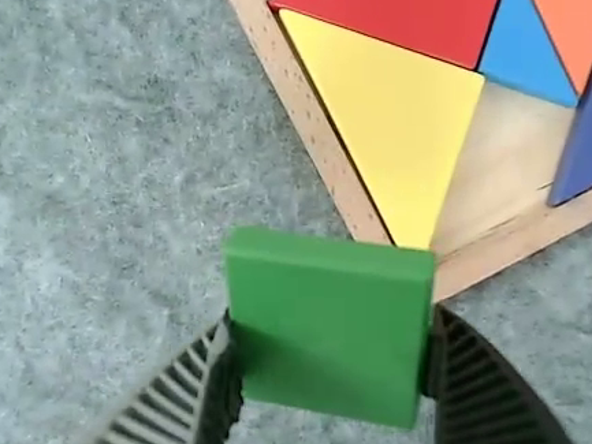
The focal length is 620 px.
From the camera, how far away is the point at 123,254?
203 millimetres

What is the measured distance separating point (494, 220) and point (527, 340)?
40 mm

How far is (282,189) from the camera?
200 millimetres

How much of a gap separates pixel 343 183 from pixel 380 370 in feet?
0.272

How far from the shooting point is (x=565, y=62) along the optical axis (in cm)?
19.2

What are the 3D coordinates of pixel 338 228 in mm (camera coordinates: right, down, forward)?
(14, 2, 200)

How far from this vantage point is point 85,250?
203 mm

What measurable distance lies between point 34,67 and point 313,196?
0.096 m

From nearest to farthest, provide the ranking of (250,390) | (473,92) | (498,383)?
1. (498,383)
2. (250,390)
3. (473,92)

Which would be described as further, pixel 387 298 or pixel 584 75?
pixel 584 75

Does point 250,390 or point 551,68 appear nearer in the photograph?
point 250,390

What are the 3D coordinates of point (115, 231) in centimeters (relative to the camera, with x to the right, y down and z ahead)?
(-5.8, 0.3, 20.2)

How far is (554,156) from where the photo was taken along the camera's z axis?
0.195 meters

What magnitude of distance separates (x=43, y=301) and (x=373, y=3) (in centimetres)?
14.0

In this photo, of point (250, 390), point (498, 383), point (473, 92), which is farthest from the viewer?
point (473, 92)

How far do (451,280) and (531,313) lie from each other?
2.8cm

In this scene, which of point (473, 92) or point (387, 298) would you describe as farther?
point (473, 92)

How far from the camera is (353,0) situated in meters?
0.186

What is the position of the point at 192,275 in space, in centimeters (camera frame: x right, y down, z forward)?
(-3.4, 1.7, 20.3)

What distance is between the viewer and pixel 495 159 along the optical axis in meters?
0.195

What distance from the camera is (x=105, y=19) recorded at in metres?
0.194

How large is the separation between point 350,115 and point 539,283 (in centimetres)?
8.0

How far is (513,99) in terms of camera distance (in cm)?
19.4
